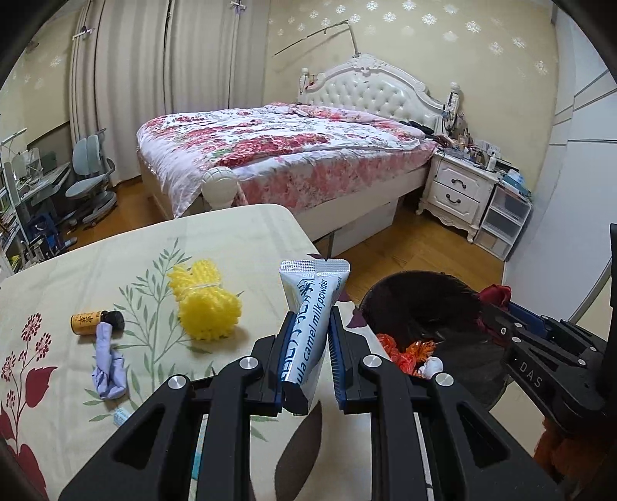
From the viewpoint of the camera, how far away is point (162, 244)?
29.2cm

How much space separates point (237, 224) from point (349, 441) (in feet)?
1.014

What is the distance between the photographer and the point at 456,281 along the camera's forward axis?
36.8 cm

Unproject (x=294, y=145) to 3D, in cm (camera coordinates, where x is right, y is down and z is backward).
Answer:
(-5.4, -39.9, -76.1)

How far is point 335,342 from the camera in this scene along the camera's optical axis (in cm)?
9.2

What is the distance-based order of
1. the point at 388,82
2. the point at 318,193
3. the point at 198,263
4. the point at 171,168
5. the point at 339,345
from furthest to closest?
the point at 388,82 > the point at 318,193 > the point at 171,168 > the point at 198,263 > the point at 339,345

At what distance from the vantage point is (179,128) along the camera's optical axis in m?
1.192

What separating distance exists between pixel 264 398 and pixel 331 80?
9.454 feet

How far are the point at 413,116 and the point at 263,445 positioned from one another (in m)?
2.330

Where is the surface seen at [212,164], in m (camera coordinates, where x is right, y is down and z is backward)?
(-0.260, -0.252, -0.557)

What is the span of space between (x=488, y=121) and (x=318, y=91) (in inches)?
73.61

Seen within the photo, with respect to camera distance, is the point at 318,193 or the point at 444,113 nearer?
the point at 318,193

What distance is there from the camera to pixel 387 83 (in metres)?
1.702

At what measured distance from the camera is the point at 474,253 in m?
1.449

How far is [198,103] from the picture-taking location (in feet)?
6.961

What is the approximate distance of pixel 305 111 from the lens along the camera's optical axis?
1.706 metres

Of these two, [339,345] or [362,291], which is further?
[362,291]

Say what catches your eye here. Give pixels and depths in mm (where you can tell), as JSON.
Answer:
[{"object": "milk powder sachet", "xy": [312, 305], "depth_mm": 110}, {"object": "table", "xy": [96, 270]}]
